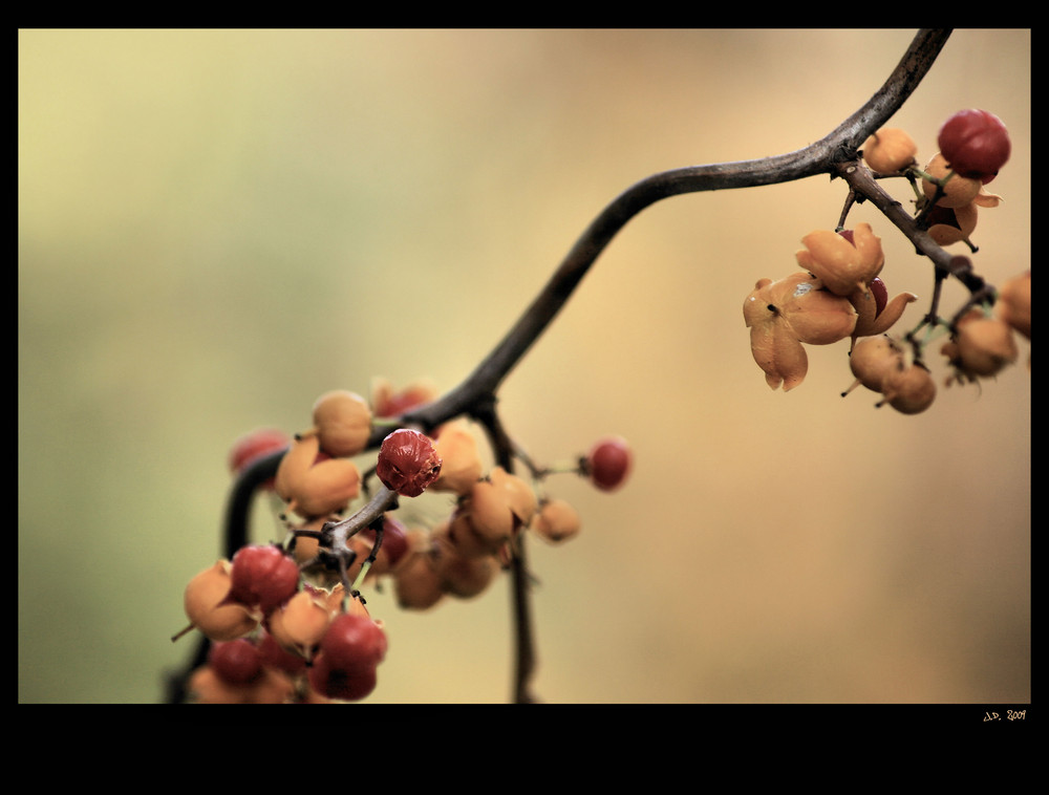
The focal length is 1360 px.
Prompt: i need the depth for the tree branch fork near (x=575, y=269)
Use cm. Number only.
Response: 14.7

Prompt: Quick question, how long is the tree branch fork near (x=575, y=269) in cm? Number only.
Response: 10.1

